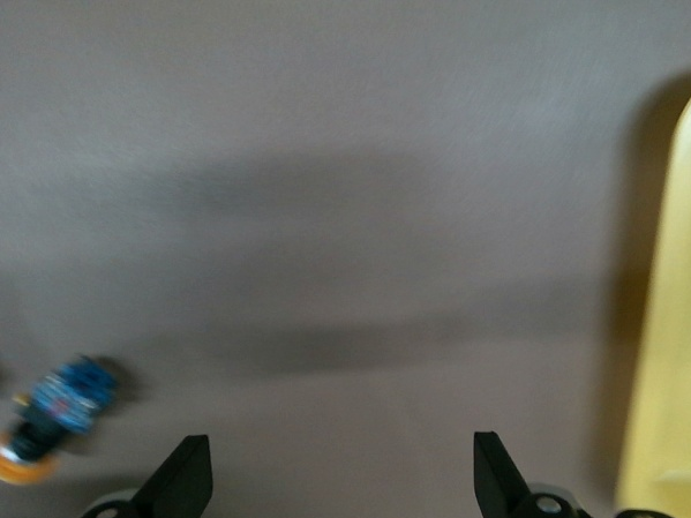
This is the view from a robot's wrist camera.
Question: What 3D move, in the hand's own frame, puts the fingertips on the yellow tray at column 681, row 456?
A) right by 20.2 cm, down by 6.2 cm, forward by 10.0 cm B) right by 20.2 cm, up by 6.2 cm, forward by 10.0 cm C) left by 20.2 cm, up by 6.2 cm, forward by 10.0 cm D) left by 20.2 cm, down by 6.2 cm, forward by 10.0 cm
Answer: A) right by 20.2 cm, down by 6.2 cm, forward by 10.0 cm

